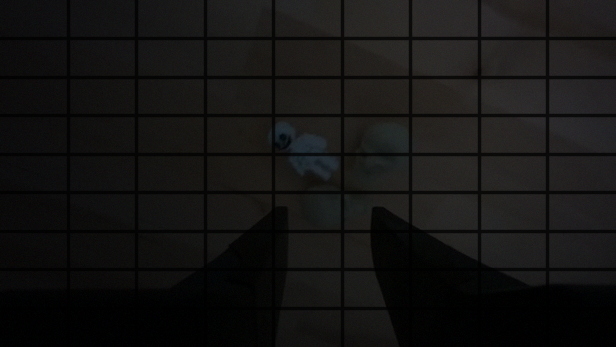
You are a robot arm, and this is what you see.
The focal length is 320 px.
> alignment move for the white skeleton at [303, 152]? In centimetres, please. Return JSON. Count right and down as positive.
{"right_cm": -1.2, "down_cm": -1.4}
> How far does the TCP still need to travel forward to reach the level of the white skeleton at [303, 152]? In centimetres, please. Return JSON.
{"estimate_cm": 4.0}
